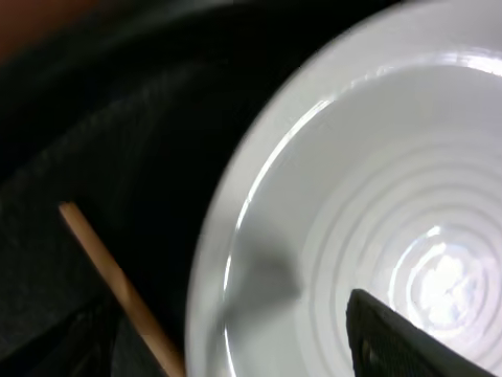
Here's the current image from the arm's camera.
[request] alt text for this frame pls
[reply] Blurry close-up of a pale round dish and a thin tan stick on a dark surface.
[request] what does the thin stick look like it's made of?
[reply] It looks like wood or bamboo.
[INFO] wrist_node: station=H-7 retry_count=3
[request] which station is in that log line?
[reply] H-7
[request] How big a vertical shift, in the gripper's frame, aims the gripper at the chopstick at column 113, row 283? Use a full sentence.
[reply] From the hand camera's perspective, the chopstick at column 113, row 283 is offset from the gripper centerline by 3 millimeters up.
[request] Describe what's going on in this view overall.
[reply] A pale, glossy round dish with concentric rings fills much of the right side, catching a bright reflection. A thin tan stick lies to its left on a dark background. Dark gripper tips poke in along the bottom, and the whole shot is a bit out of focus.
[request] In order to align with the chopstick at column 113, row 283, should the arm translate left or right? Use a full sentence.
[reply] The side of the gripper that the chopstick at column 113, row 283 is on is the left.
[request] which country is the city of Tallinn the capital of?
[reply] Estonia
